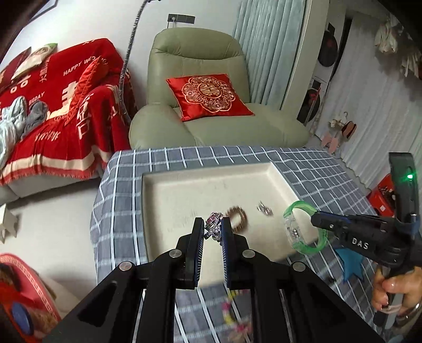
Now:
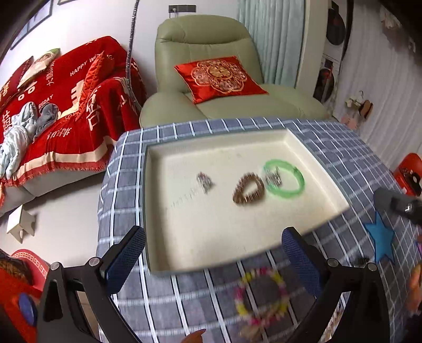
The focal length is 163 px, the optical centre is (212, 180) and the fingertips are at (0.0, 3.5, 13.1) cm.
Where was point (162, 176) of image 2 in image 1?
[156, 202]
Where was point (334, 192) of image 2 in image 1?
[307, 223]
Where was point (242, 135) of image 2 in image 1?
[229, 167]
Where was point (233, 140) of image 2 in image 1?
[221, 171]
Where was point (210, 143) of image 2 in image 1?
[200, 173]
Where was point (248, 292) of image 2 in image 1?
[233, 305]
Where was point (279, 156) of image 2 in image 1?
[261, 186]
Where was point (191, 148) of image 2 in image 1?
[182, 176]
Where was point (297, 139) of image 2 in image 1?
[279, 173]
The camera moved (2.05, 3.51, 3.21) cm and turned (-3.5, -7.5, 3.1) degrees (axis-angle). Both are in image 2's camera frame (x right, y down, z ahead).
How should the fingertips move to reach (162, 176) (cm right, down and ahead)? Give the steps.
Same point in image 1: (156, 202)
Lens distortion: too large to triangulate
Depth ≈ 25.5 cm
Right of the camera ≈ -8.2 cm
Down from the camera ≈ -0.7 cm
From the fingertips = (right, down, depth) - fingertips = (-8.2, -0.7, 25.5) - (0.0, 3.5, 13.1) = (-8.2, -4.2, 12.4) cm
Between the fingers? no
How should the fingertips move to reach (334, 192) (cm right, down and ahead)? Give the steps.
Same point in image 1: (307, 223)
Lens distortion: too large to triangulate
Depth ≈ 21.9 cm
Right of the camera ≈ 20.4 cm
Down from the camera ≈ 2.1 cm
From the fingertips = (right, down, depth) - fingertips = (20.4, 2.1, 21.9) - (0.0, 3.5, 13.1) = (20.4, -1.4, 8.8) cm
Between the fingers? no
